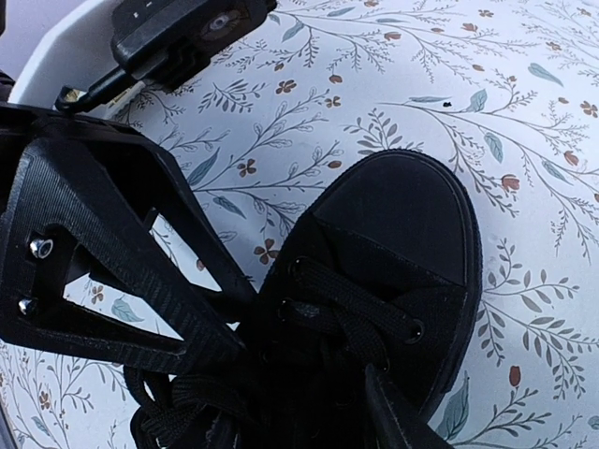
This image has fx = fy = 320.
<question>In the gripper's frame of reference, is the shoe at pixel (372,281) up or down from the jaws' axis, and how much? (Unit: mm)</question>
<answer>24 mm up</answer>
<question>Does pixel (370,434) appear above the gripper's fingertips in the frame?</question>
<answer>no</answer>
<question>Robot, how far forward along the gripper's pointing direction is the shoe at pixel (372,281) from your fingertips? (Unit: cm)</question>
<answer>~2.5 cm</answer>
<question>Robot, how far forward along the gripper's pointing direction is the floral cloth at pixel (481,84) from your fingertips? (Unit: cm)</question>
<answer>~14.8 cm</answer>
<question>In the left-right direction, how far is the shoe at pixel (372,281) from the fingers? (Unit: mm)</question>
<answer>23 mm right</answer>
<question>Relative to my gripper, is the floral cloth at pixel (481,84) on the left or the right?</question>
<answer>right</answer>
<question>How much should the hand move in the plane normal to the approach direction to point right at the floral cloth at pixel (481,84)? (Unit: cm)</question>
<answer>12.7 cm right, then 9.7 cm up</answer>
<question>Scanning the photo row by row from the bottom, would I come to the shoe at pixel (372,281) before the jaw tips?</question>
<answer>no</answer>
